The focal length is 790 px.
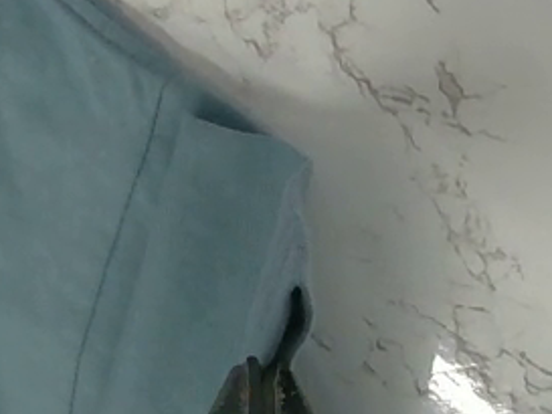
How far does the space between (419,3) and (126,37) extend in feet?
0.274

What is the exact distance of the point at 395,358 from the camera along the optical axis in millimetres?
224

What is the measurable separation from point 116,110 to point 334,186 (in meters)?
0.069

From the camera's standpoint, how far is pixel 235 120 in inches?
8.99

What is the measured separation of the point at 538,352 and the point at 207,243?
9.5 cm

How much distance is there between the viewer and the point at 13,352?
26.9 centimetres

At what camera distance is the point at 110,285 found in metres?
0.249

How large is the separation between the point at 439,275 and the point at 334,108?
0.054m

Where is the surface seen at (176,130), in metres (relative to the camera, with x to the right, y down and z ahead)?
(-0.028, -0.022, 0.230)

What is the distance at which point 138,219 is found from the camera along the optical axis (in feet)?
0.787

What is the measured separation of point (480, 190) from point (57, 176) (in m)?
0.130

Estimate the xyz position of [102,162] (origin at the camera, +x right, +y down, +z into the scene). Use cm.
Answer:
(-5.3, -1.3, 24.2)

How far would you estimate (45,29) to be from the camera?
9.53 inches

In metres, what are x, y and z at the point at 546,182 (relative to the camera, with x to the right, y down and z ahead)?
(0.068, -0.006, 0.199)

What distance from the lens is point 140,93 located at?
0.231 metres

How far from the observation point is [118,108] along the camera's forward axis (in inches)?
9.28

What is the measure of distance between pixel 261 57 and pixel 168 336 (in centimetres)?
8.5

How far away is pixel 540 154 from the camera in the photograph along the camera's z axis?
19.9cm
